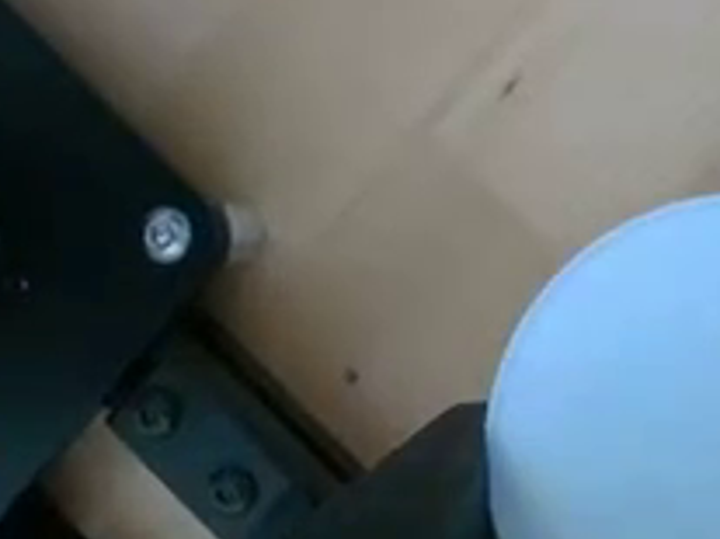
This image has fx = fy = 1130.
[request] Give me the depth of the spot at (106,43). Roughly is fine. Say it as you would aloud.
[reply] Twenty-five centimetres
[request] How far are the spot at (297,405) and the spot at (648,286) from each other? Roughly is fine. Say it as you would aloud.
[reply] Fifteen centimetres
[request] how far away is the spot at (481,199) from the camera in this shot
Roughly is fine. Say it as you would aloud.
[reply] Twenty-two centimetres
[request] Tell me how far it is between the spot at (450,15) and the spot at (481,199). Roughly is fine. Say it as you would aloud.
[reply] Four centimetres
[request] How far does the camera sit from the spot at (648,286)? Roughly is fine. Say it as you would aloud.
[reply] Nine centimetres
